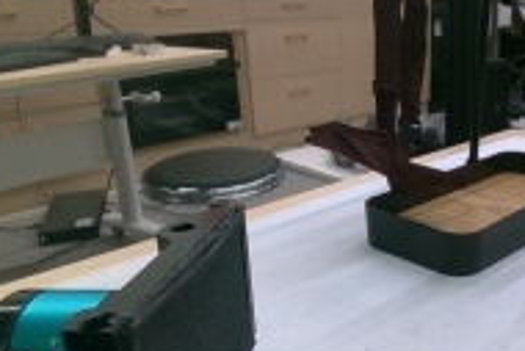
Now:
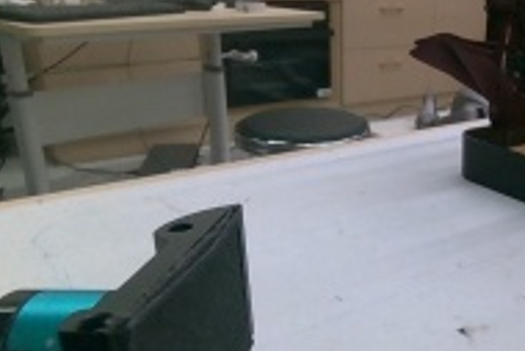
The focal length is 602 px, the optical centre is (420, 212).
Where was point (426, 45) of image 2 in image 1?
[320, 133]
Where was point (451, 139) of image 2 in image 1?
[357, 201]
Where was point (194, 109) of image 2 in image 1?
[97, 157]
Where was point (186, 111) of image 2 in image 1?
[88, 160]
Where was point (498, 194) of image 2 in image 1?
[403, 261]
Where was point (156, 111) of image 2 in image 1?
[54, 163]
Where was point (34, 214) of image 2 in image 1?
out of view
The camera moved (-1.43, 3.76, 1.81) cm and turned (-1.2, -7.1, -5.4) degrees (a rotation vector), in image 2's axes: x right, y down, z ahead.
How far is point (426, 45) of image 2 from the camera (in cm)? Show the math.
Match in image 1: (320, 133)
Lens distortion: small
Corrected for the turn = (320, 133) rotated by (1.2, 7.1, 5.4) degrees = (404, 116)
Parallax in y = 116 - 45 = 71 px
Pixels from centre = 116 - 212 = -96 px
Depth = (focal length * move down - pixels from centre * move ahead) / parallax = (602 * 3.76 - (-96) * 1.81) / 71 = (2263.52 - (-173.76)) / 71 = 2437.28 / 71 = 34.3 cm
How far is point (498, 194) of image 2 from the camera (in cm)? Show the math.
Match in image 1: (403, 261)
Lens distortion: small
Corrected for the turn = (403, 261) rotated by (1.2, 7.1, 5.4) degrees = (474, 250)
Parallax in y = 250 - 194 = 56 px
Pixels from centre = 250 - 212 = 38 px
Depth = (focal length * move down - pixels from centre * move ahead) / parallax = (602 * 3.76 - 38 * 1.81) / 56 = (2263.52 - 68.78) / 56 = 2194.74 / 56 = 39.2 cm
